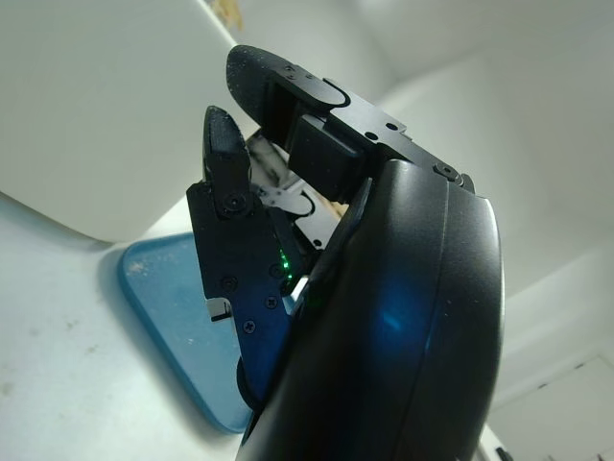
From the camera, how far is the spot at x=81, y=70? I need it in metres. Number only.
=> 0.150
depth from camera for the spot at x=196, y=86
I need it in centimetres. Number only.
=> 17.5
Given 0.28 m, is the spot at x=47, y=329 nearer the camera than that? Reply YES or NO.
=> YES
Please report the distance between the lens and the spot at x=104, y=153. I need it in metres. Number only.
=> 0.183
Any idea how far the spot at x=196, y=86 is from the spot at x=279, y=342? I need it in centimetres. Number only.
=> 16.5
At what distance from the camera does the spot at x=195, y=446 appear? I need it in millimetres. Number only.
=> 164
